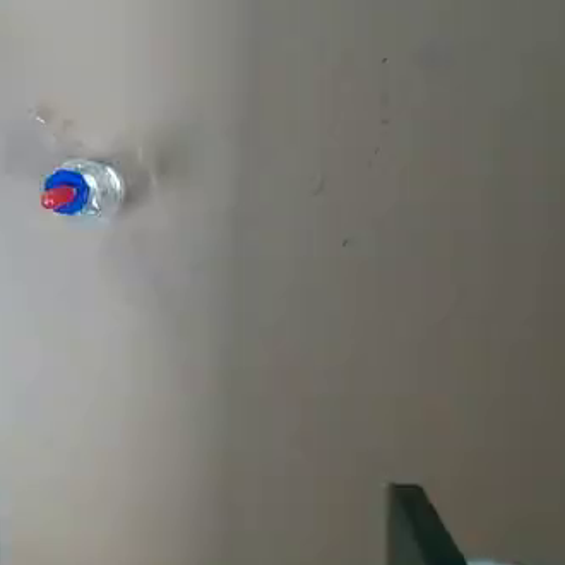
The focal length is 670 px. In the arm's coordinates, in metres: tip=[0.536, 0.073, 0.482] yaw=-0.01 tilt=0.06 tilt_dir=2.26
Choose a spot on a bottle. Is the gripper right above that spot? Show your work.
Bottle: at (84, 187)
Spot straight below the gripper: (244, 281)
Error right in the image ≈ -0.123 m
Error up in the image ≈ 0.086 m
Image right, in the arm's axes = (cos(yaw), sin(yaw)) = (cos(-0.01), sin(-0.01)) = (1.000, -0.010)
Image up, in the arm's axes = (-sin(yaw), cos(yaw)) = (0.010, 1.000)
Move = error right × image right + error up × image up = -0.123 × (1.000, -0.010) + 0.086 × (0.010, 1.000) = (-0.122, 0.087) m
Goal = tip + move = (0.536, 0.073) + (-0.122, 0.087) = (0.414, 0.160) m
Distance to move = √((-0.122)² + 0.087²) = 0.150 m
Lined up (within 0.02 m)? 0.150 ≥ 0.02, so no
